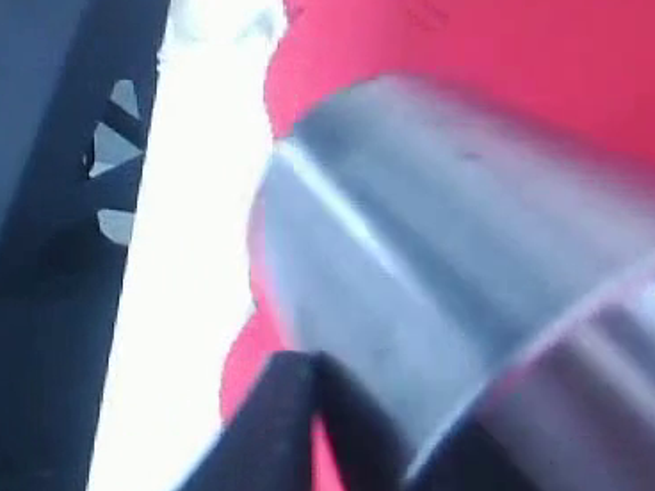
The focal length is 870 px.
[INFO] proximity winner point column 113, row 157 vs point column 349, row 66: point column 349, row 66
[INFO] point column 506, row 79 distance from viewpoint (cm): 18.5
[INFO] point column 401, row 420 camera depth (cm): 9.6
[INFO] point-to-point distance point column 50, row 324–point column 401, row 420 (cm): 34.0
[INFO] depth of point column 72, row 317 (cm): 41.6
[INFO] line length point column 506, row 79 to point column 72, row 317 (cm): 28.7
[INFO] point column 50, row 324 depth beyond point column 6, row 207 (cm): 5.9
